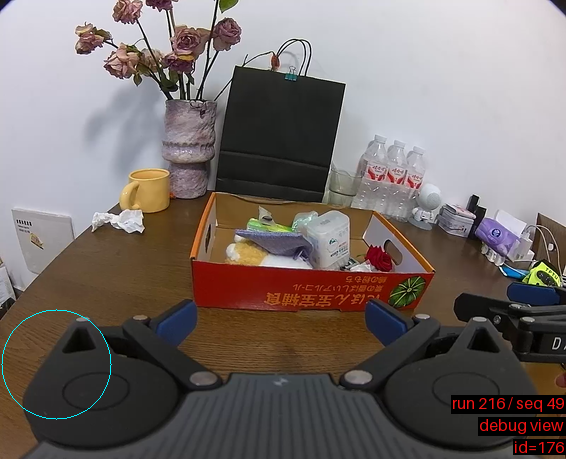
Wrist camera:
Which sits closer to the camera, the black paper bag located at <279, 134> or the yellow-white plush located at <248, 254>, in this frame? The yellow-white plush.
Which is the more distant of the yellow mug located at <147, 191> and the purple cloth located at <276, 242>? The yellow mug.
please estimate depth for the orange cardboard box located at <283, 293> 30.9 centimeters.
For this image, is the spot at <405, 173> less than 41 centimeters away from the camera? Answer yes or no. No.
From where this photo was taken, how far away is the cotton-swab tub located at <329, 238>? 37.2 centimeters.
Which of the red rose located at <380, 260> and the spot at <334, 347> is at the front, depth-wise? The spot at <334, 347>.
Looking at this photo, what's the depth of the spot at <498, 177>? 71.2 centimeters.
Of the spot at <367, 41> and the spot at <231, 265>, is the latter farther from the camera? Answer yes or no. No.
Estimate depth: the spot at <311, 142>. 56.2 centimeters.
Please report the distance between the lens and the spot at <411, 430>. 3.8 centimeters.
